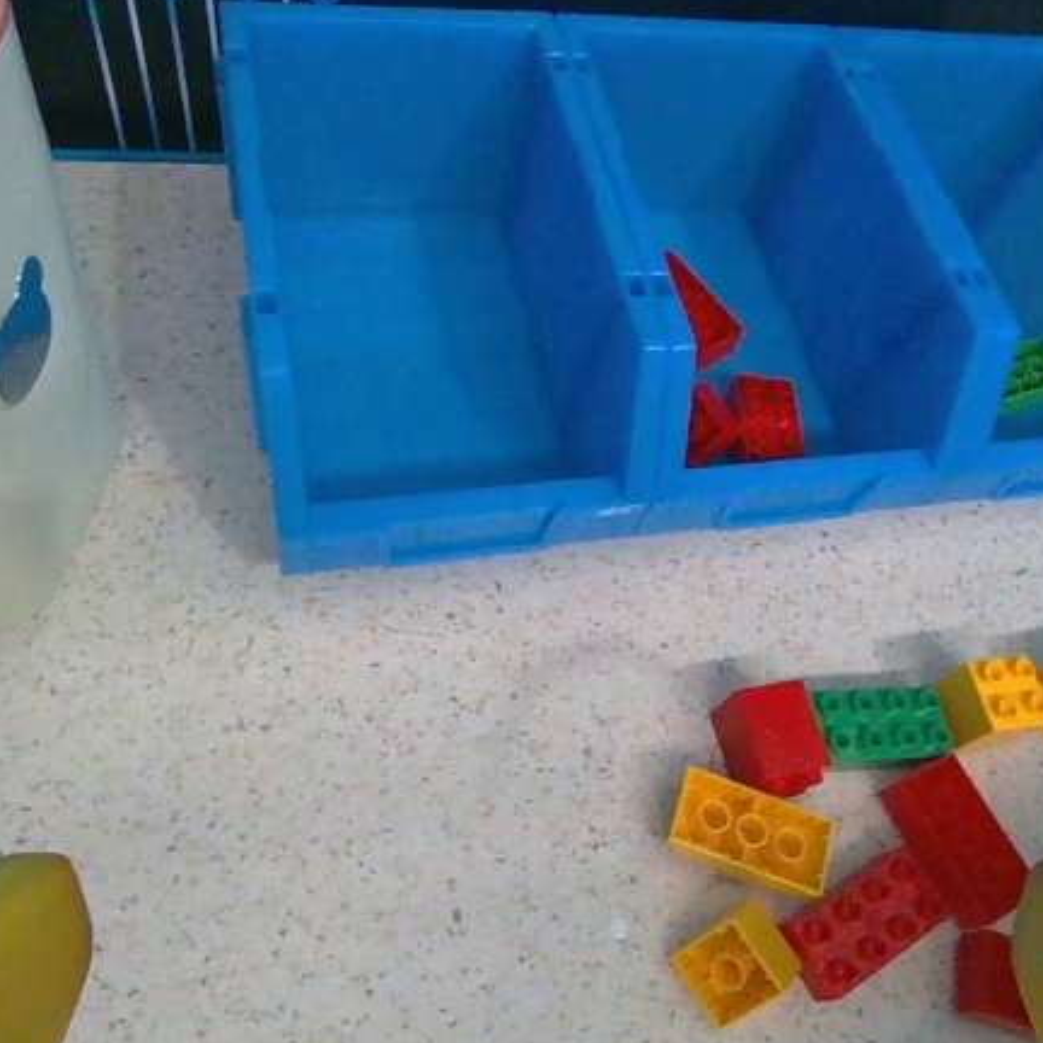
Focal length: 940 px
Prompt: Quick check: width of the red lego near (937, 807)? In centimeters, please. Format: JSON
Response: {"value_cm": 3.6}

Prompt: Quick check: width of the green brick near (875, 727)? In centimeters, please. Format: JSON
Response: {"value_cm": 3.3}

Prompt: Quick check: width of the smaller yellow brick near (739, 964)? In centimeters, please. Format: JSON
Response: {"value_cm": 3.8}

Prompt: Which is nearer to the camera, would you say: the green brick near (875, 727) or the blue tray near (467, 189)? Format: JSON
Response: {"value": "green brick"}

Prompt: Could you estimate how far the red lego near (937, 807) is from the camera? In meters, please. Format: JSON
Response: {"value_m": 0.389}

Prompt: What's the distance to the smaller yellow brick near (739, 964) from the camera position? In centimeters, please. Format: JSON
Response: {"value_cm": 34.7}

